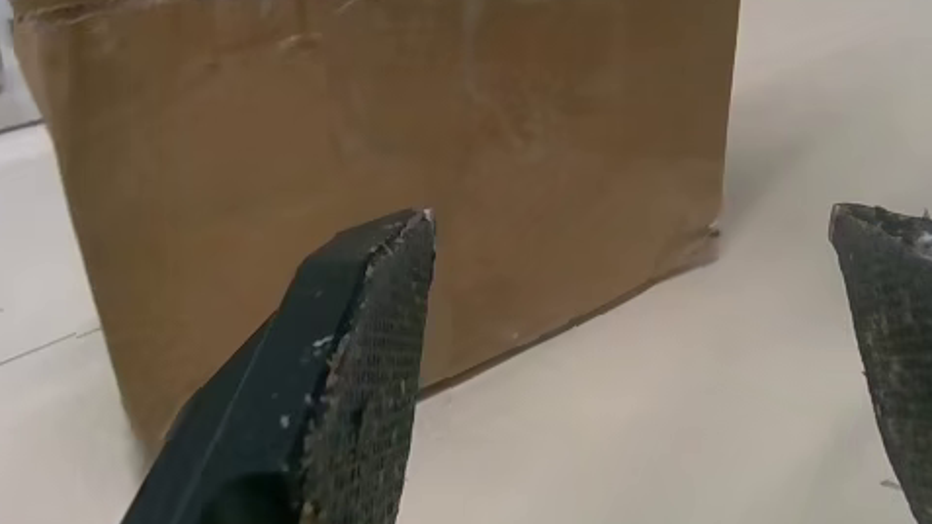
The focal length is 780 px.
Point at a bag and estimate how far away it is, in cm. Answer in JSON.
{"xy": [239, 110], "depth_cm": 19.6}
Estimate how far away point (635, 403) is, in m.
0.246
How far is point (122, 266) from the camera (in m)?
0.192
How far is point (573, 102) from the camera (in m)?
0.251
